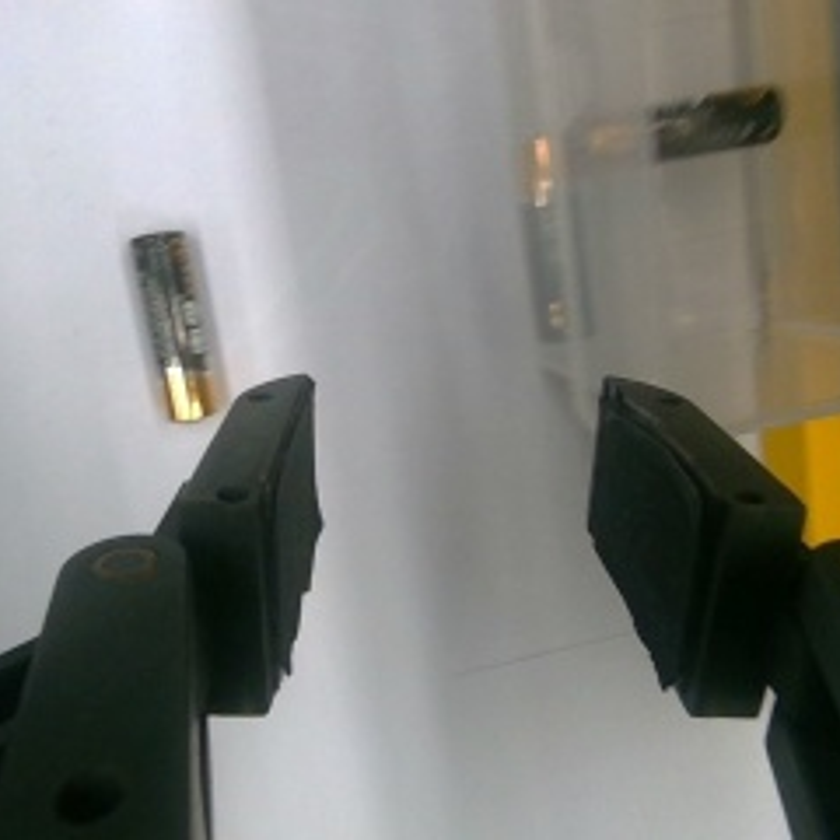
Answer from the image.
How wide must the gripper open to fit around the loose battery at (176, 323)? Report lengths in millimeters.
14 millimeters.
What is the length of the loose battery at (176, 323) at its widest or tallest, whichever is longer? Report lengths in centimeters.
4.9 centimeters.
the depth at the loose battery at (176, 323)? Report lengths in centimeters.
19.6 centimeters.
